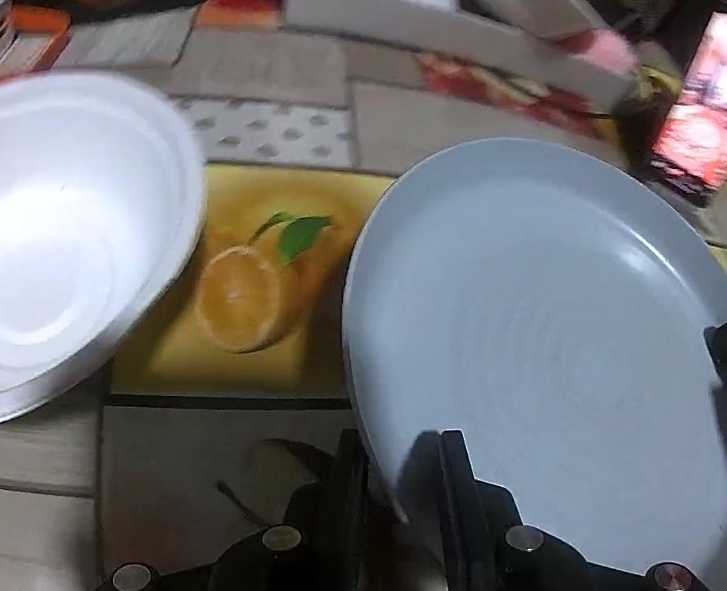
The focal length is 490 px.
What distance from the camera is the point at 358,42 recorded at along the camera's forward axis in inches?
12.46

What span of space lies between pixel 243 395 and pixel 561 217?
143 millimetres

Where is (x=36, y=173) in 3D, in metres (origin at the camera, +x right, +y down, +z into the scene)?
(-0.145, -0.056, 0.179)

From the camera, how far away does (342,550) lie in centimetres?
7.5

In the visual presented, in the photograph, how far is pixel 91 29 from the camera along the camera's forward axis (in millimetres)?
270

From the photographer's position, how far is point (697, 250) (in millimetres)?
188

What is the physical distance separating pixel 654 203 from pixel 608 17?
26.3 cm

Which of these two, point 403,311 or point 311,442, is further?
point 311,442

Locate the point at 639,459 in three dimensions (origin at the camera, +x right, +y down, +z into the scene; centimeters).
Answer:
(10.1, 5.9, 15.2)

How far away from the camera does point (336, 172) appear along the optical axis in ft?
0.807

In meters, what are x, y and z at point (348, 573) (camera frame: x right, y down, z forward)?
(-0.003, 0.044, 0.070)

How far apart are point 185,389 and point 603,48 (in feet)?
1.260

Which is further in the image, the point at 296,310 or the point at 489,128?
the point at 489,128

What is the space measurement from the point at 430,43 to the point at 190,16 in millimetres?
174

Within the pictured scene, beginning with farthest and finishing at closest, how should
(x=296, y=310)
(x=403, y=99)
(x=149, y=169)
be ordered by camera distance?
(x=403, y=99)
(x=296, y=310)
(x=149, y=169)

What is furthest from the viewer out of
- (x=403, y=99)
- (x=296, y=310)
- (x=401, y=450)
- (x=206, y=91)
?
(x=403, y=99)

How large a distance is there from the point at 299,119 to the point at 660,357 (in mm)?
216

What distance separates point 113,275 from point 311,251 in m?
0.087

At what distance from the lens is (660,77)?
453 mm

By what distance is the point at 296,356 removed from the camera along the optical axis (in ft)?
0.627

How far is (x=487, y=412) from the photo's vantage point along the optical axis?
0.145 metres

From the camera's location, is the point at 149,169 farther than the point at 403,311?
Yes

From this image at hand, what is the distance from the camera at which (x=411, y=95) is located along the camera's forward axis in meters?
0.297
